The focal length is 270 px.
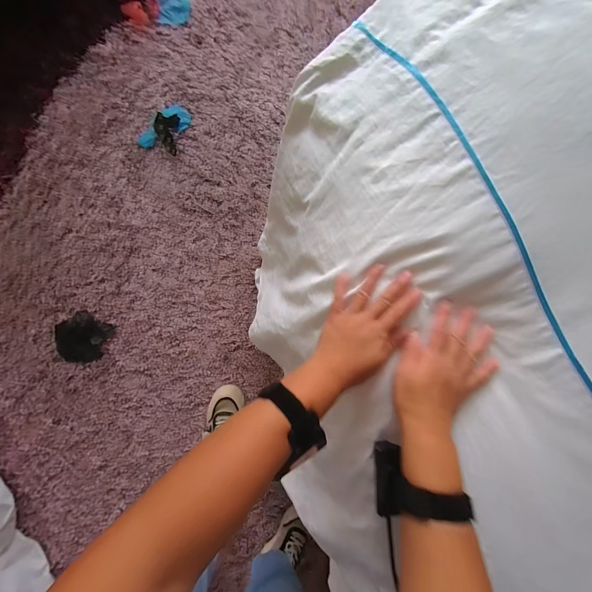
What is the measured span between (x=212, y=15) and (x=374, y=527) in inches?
51.14

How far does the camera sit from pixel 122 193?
2.597 ft

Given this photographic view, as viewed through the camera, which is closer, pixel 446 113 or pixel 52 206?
pixel 446 113

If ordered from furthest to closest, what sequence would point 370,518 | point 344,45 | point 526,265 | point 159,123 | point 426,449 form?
1. point 159,123
2. point 344,45
3. point 370,518
4. point 526,265
5. point 426,449

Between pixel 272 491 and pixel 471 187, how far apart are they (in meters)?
0.91

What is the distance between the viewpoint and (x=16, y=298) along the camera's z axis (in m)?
0.74

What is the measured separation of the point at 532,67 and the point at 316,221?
0.31 metres

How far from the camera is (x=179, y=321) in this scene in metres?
0.79

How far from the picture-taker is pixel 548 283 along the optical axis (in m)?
0.33

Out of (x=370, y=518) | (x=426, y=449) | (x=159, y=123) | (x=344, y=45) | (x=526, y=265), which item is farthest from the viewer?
(x=159, y=123)

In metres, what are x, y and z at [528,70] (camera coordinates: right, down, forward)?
(0.277, -0.269, 0.323)

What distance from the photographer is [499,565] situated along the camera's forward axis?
1.022ft

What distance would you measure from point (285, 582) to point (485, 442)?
521mm

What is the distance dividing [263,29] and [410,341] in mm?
1052

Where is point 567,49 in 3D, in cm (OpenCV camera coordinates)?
(32.4, -29.4, 32.4)

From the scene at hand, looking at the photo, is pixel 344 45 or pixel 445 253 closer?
pixel 445 253

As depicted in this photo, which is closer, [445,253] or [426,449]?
[426,449]

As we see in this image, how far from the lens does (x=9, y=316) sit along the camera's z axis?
2.404 ft

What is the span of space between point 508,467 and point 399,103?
468 mm

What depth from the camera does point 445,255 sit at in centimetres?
31.9

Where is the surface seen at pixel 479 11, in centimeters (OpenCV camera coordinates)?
(23.0, -35.6, 34.0)

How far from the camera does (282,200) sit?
0.55m

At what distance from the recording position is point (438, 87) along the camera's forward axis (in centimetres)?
33.5
